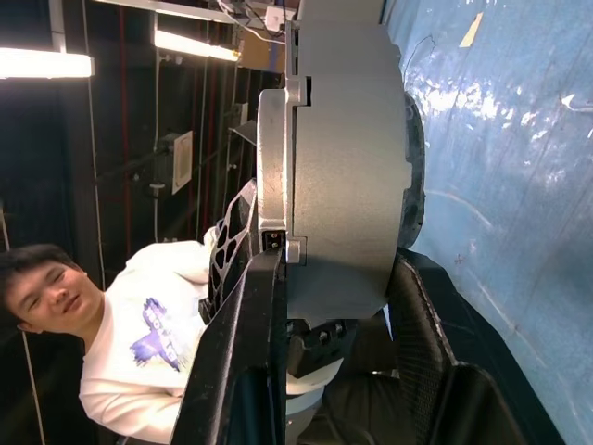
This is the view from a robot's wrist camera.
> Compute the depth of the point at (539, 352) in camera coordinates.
approx. 159 millimeters
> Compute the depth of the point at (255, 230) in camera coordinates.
approx. 121 millimeters
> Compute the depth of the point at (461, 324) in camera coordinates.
approx. 65 millimeters
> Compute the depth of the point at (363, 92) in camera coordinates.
approx. 86 millimeters
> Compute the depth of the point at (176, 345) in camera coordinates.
approx. 852 millimeters
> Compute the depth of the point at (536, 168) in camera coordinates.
approx. 178 millimeters
